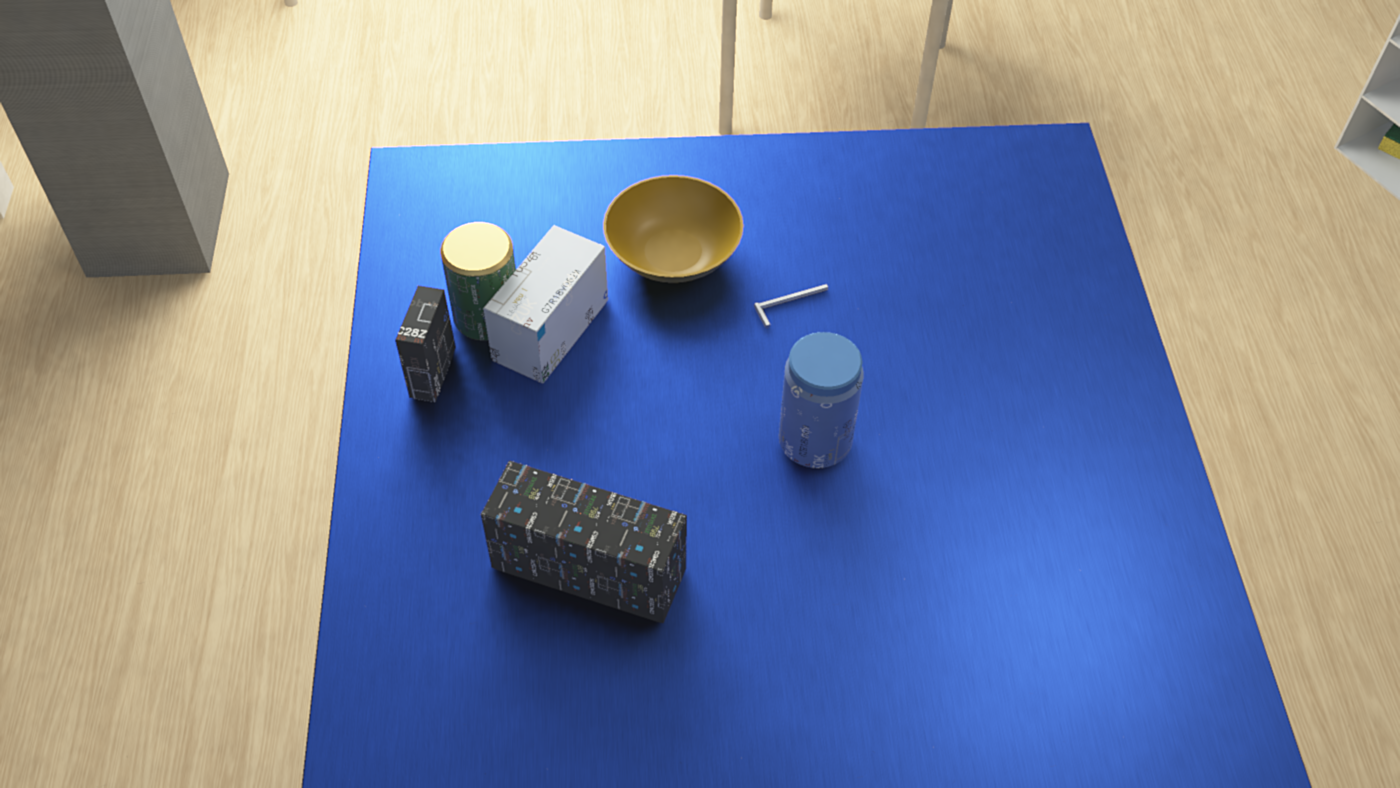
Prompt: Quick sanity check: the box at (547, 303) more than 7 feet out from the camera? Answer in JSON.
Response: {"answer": false}

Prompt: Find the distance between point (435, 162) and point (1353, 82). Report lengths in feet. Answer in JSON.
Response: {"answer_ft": 7.2}

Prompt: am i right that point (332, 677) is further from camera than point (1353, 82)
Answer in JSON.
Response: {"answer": false}

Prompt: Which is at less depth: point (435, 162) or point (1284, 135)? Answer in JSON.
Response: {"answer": "point (435, 162)"}

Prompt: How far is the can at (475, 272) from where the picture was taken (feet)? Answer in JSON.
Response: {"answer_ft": 4.7}

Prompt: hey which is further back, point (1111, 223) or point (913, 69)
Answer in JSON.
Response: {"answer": "point (913, 69)"}

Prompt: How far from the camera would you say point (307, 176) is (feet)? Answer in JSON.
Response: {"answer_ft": 9.2}

